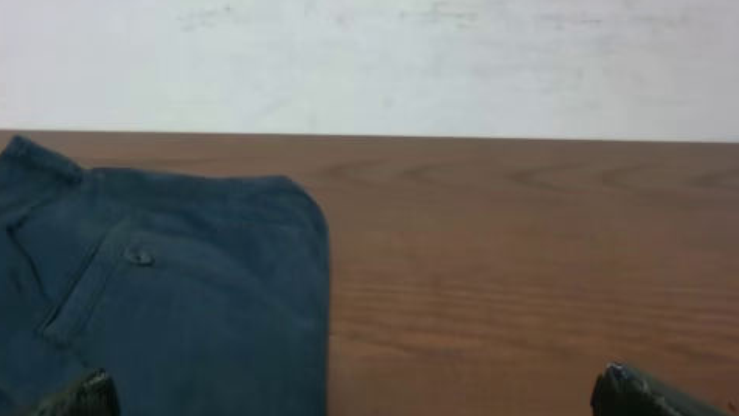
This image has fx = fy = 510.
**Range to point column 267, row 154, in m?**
0.564

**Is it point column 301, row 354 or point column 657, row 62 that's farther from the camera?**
point column 657, row 62

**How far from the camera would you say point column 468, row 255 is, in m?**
0.413

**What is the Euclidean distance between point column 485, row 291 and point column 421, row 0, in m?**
0.325

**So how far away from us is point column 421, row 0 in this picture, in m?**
0.535

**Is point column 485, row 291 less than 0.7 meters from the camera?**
yes

